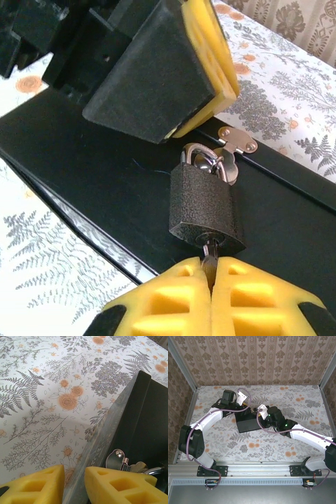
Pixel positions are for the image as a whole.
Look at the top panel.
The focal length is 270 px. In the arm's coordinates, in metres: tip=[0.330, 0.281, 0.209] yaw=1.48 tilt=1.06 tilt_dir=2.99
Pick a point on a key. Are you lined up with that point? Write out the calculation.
Key: pixel (209, 253)
Spot straight below the gripper: (189, 329)
Offset right in the picture ≈ -0.002 m
Offset up in the picture ≈ 0.006 m
Picture right, in the arm's axes = (cos(yaw), sin(yaw)) = (cos(1.48), sin(1.48)) = (0.091, 0.996)
Picture up, in the arm's axes = (-sin(yaw), cos(yaw)) = (-0.996, 0.091)
Move = offset right × picture right + offset up × picture up = -0.002 × (0.091, 0.996) + 0.006 × (-0.996, 0.091) = (-0.006, -0.001) m
Goal = tip + move = (0.330, 0.281) + (-0.006, -0.001) = (0.324, 0.280) m
Length of the move = √((-0.006)² + (-0.001)²) = 0.006 m
Lined up (within 0.02 m)? 0.006 < 0.02, so yes
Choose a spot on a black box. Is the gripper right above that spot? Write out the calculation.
Black box: pixel (318, 231)
Spot straight below the gripper: (189, 329)
Offset right in the picture ≈ 0.051 m
Offset up in the picture ≈ 0.023 m
Picture right, in the arm's axes = (cos(yaw), sin(yaw)) = (cos(1.48), sin(1.48)) = (0.091, 0.996)
Picture up, in the arm's axes = (-sin(yaw), cos(yaw)) = (-0.996, 0.091)
Move = offset right × picture right + offset up × picture up = 0.051 × (0.091, 0.996) + 0.023 × (-0.996, 0.091) = (-0.018, 0.053) m
Goal = tip + move = (0.330, 0.281) + (-0.018, 0.053) = (0.312, 0.334) m
Length of the move = √((-0.018)² + 0.053²) = 0.056 m
Lined up (within 0.02 m)? 0.056 ≥ 0.02, so no
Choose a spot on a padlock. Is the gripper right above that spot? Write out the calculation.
Padlock: pixel (202, 203)
Spot straight below the gripper: (189, 329)
Offset right in the picture ≈ -0.004 m
Offset up in the picture ≈ 0.024 m
Picture right, in the arm's axes = (cos(yaw), sin(yaw)) = (cos(1.48), sin(1.48)) = (0.091, 0.996)
Picture up, in the arm's axes = (-sin(yaw), cos(yaw)) = (-0.996, 0.091)
Move = offset right × picture right + offset up × picture up = -0.004 × (0.091, 0.996) + 0.024 × (-0.996, 0.091) = (-0.024, -0.002) m
Goal = tip + move = (0.330, 0.281) + (-0.024, -0.002) = (0.306, 0.279) m
Length of the move = √((-0.024)² + (-0.002)²) = 0.024 m
Lined up (within 0.02 m)? 0.024 ≥ 0.02, so no
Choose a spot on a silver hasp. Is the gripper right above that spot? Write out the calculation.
Silver hasp: pixel (237, 142)
Spot straight below the gripper: (189, 329)
Offset right in the picture ≈ 0.016 m
Offset up in the picture ≈ 0.068 m
Picture right, in the arm's axes = (cos(yaw), sin(yaw)) = (cos(1.48), sin(1.48)) = (0.091, 0.996)
Picture up, in the arm's axes = (-sin(yaw), cos(yaw)) = (-0.996, 0.091)
Move = offset right × picture right + offset up × picture up = 0.016 × (0.091, 0.996) + 0.068 × (-0.996, 0.091) = (-0.066, 0.022) m
Goal = tip + move = (0.330, 0.281) + (-0.066, 0.022) = (0.264, 0.303) m
Length of the move = √((-0.066)² + 0.022²) = 0.070 m
Lined up (within 0.02 m)? 0.070 ≥ 0.02, so no
